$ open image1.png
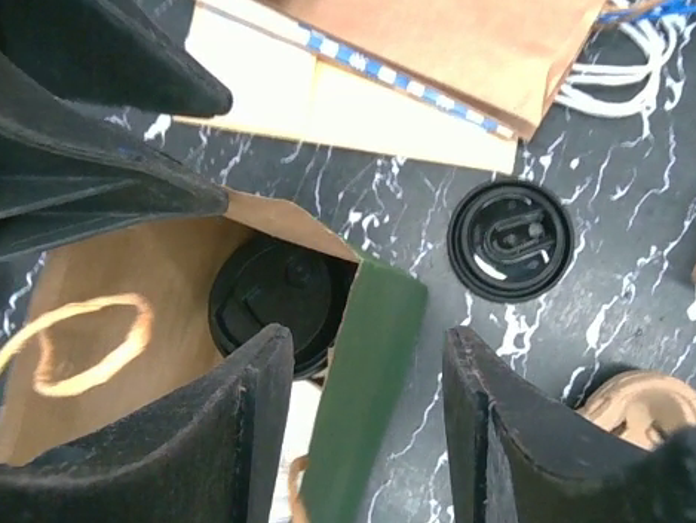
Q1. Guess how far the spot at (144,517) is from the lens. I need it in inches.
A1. 2.4 inches

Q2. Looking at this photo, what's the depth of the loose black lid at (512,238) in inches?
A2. 17.3 inches

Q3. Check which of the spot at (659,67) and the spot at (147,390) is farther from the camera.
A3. the spot at (659,67)

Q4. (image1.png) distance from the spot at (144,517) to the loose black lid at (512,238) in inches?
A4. 15.8 inches

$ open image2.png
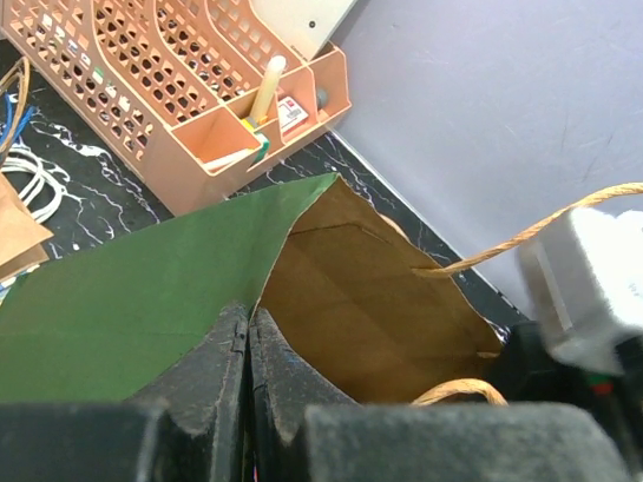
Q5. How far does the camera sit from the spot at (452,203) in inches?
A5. 29.9 inches

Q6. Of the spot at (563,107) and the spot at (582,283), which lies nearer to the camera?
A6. the spot at (582,283)

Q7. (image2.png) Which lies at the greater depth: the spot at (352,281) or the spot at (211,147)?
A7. the spot at (211,147)

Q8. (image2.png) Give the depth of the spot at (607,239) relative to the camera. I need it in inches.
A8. 5.9 inches

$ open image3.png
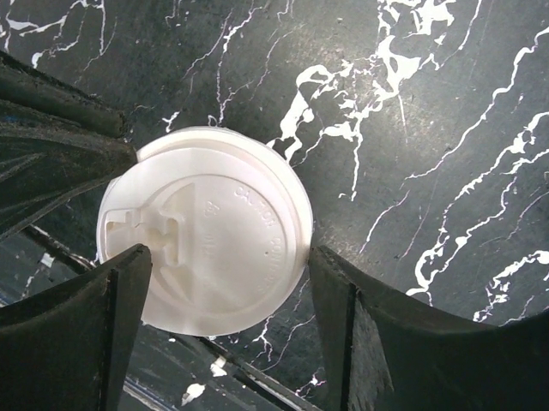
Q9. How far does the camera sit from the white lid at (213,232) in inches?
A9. 5.6 inches

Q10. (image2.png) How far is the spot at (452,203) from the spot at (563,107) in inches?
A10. 7.4 inches

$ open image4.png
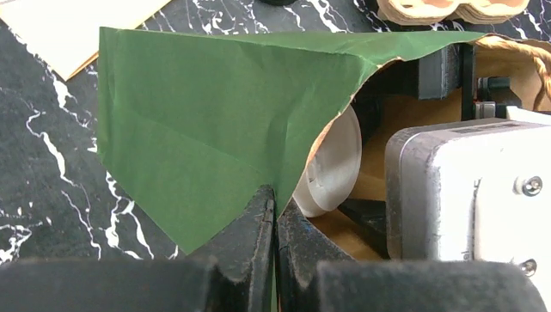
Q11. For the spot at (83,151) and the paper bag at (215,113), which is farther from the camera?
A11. the spot at (83,151)

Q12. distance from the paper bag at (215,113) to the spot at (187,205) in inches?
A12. 2.2 inches

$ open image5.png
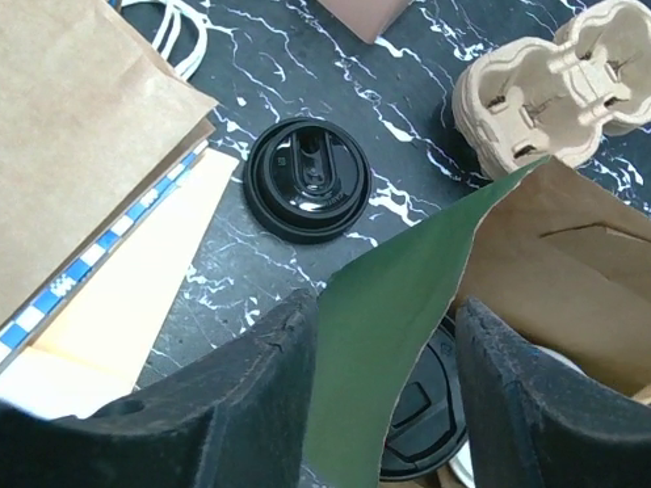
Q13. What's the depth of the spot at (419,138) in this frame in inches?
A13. 17.7 inches

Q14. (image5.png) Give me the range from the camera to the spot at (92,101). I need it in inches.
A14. 13.4 inches

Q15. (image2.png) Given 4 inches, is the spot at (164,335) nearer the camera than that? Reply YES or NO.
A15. NO

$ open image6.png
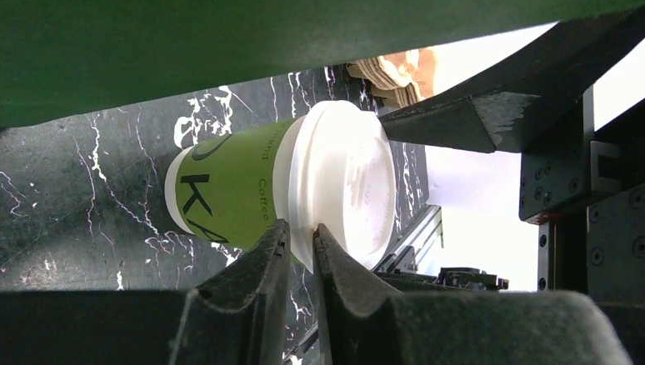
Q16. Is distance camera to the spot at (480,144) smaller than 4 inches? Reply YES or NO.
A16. NO

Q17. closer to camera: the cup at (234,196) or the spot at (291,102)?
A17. the cup at (234,196)

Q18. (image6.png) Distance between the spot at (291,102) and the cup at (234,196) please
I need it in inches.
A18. 7.0 inches

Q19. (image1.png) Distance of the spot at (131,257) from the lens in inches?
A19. 11.6 inches

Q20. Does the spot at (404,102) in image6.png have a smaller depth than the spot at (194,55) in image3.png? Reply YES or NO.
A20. NO

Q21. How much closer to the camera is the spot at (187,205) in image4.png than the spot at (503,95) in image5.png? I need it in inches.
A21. 9.9 inches

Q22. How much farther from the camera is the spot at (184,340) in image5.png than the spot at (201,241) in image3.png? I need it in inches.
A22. 9.2 inches

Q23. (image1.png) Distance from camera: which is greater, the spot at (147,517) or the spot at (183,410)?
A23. the spot at (183,410)

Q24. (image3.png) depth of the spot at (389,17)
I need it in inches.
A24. 8.9 inches

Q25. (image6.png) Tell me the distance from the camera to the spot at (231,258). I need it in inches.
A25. 10.3 inches

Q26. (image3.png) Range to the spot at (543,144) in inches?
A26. 9.6 inches

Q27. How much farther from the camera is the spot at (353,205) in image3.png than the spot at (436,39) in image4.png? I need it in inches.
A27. 5.0 inches

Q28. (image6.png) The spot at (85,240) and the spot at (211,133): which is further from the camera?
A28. the spot at (211,133)

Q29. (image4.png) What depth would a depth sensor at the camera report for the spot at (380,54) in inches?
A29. 4.2 inches

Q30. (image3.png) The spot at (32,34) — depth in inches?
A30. 9.4 inches

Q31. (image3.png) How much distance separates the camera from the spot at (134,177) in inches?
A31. 5.4 inches

